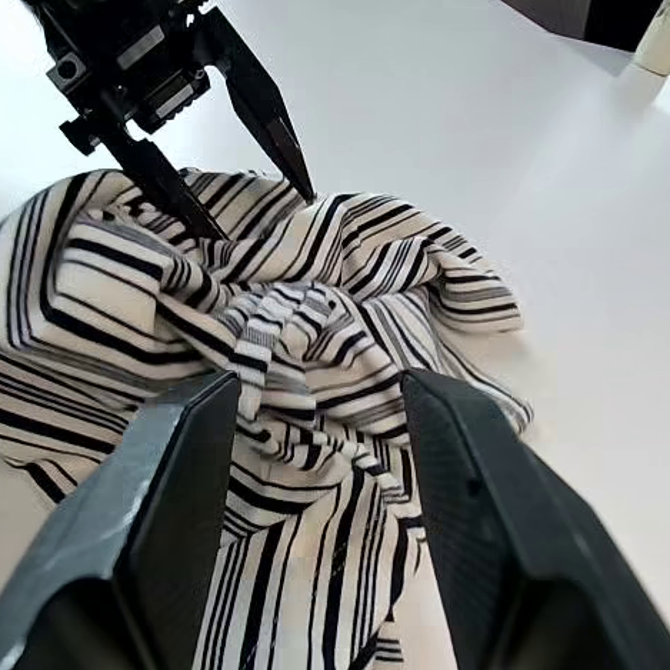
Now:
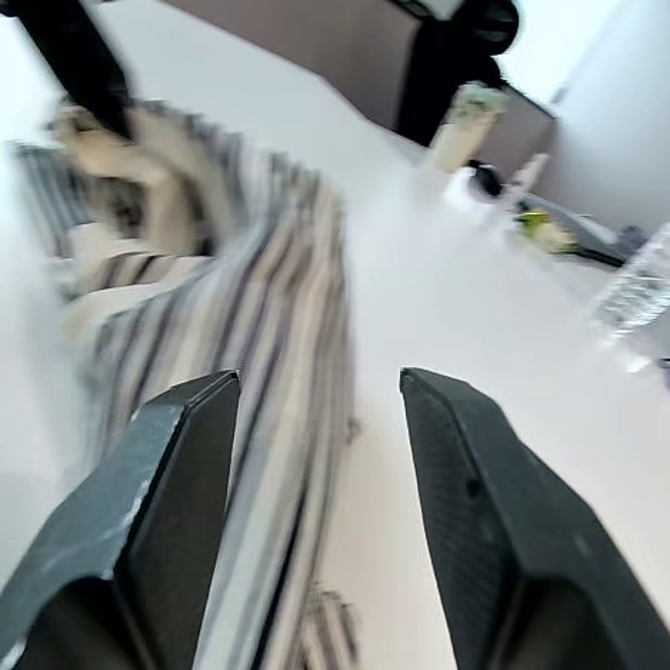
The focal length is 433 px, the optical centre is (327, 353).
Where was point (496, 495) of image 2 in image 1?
on the gripper
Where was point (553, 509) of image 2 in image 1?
on the gripper
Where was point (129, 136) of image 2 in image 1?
moved
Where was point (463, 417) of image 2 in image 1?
on the gripper
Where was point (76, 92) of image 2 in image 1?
moved
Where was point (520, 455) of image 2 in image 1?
on the gripper
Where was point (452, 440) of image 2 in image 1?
on the gripper
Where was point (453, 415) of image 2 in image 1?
on the gripper
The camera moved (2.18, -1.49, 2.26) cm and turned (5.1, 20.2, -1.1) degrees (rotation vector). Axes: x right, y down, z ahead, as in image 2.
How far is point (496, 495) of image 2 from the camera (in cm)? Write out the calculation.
Same point in image 1: it moves with the camera, so can't triangulate
Depth by eye ≈ 5.9 cm
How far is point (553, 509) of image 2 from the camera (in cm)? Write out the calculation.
Same point in image 1: it moves with the camera, so can't triangulate
Depth by eye ≈ 5.8 cm
